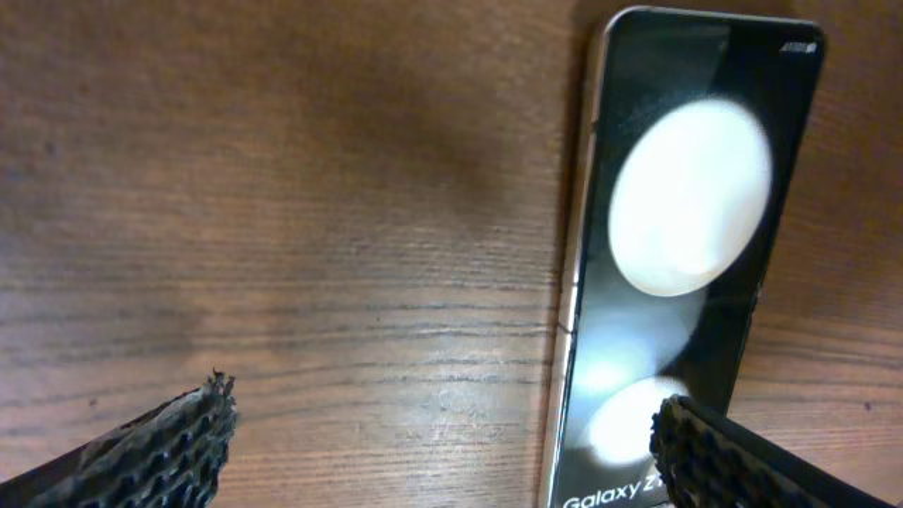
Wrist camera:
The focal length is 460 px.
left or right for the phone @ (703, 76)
right
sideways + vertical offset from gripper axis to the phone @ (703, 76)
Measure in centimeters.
6.5 right, then 6.2 up
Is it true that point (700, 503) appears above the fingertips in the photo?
no
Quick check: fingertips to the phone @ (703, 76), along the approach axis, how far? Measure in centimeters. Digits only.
5.4
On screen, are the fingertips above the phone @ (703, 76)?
no
